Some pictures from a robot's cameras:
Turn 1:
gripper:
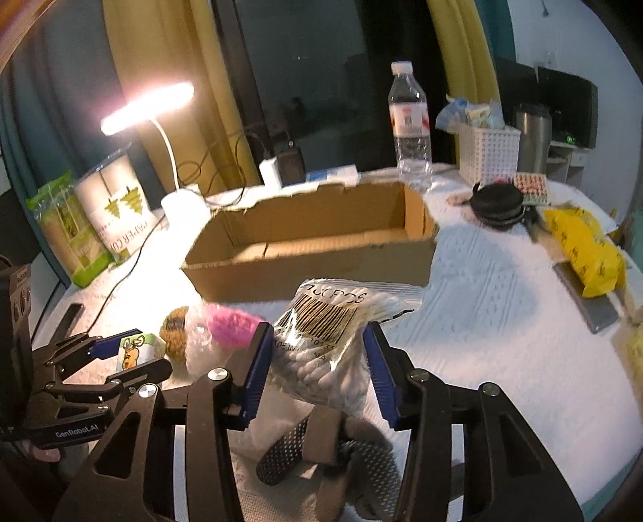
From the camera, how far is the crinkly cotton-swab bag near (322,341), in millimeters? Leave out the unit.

112

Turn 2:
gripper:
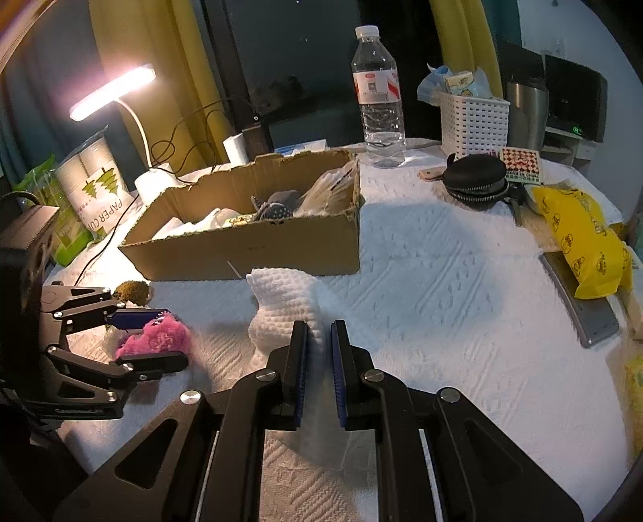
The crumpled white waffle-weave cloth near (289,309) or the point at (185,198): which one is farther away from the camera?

point at (185,198)

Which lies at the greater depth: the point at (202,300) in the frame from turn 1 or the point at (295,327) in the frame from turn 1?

point at (202,300) in the frame from turn 1

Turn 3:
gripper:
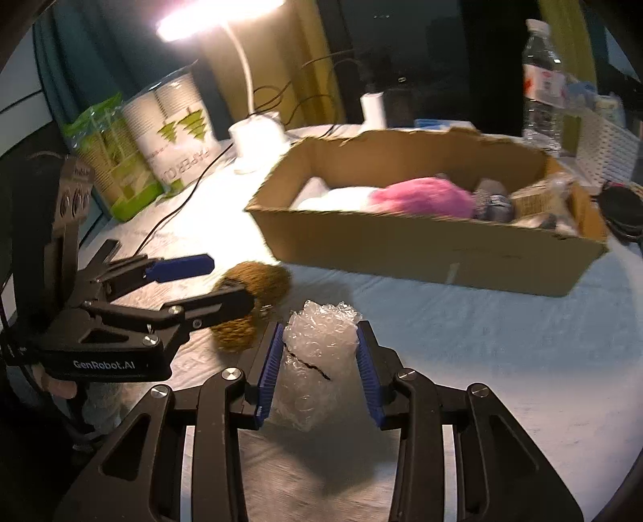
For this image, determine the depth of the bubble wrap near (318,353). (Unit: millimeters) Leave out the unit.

111

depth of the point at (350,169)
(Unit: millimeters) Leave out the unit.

245

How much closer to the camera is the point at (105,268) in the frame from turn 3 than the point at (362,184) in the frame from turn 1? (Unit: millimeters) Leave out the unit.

149

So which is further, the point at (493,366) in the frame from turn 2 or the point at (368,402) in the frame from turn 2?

point at (493,366) in the frame from turn 2

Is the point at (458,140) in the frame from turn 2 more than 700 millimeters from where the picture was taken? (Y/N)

N

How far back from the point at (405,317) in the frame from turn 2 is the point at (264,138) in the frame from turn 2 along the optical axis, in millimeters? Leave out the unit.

218

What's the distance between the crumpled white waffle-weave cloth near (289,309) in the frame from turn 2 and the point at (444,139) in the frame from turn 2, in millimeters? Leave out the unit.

402

